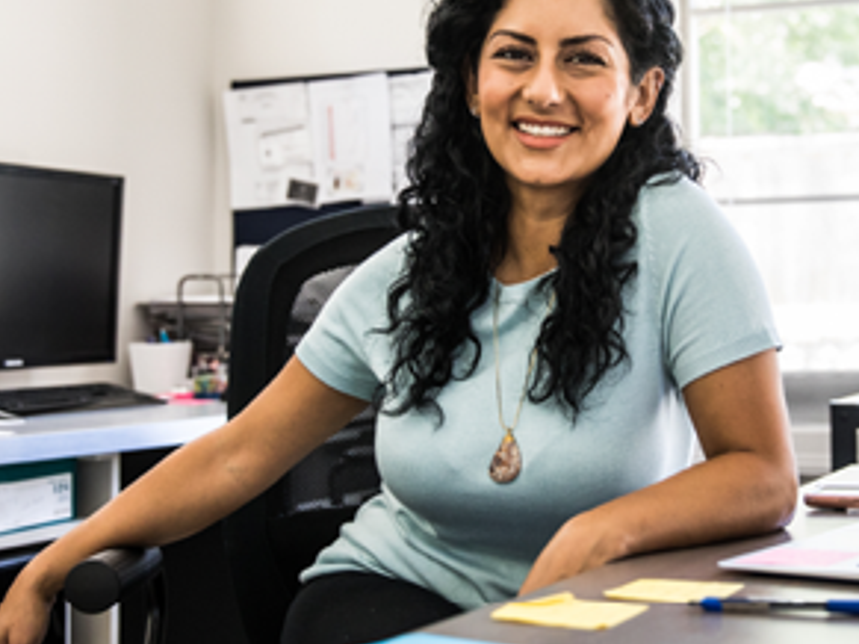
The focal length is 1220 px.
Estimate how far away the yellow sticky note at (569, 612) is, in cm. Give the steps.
Edge pixels: (490, 615), (647, 607)
Actual size: about 9.7 cm
Apparent size = sqrt((647 - 490)^2 + (615 - 607)^2) = 157 px
Distance from the camera = focal length * actual size / apparent size = 1220 * 9.7 / 157 = 75.4 cm
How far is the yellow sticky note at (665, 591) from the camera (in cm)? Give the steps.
Edge pixels: (608, 589), (736, 593)
Actual size: about 8.7 cm
Apparent size = sqrt((736 - 608)^2 + (593 - 589)^2) = 128 px
Distance from the camera = focal length * actual size / apparent size = 1220 * 8.7 / 128 = 82.9 cm
